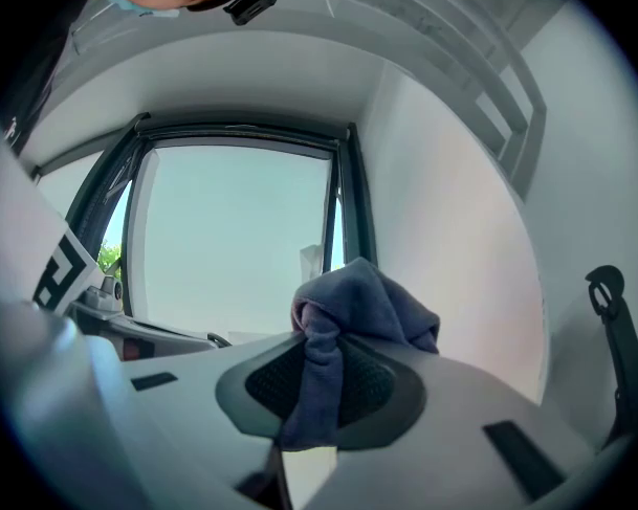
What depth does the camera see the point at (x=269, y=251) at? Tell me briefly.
Estimated at 0.544 meters.
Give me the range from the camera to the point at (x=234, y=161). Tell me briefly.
About 0.513 meters.
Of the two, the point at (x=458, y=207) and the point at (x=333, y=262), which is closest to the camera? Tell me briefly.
It's the point at (x=458, y=207).
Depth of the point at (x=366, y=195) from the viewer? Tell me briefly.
It's 0.385 meters away.
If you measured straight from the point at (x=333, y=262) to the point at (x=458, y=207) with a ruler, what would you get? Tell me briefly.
Roughly 0.439 meters in a straight line.
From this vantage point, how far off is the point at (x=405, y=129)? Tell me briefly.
Its depth is about 0.242 meters.
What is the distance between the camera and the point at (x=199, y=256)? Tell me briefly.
It's roughly 0.488 meters from the lens.
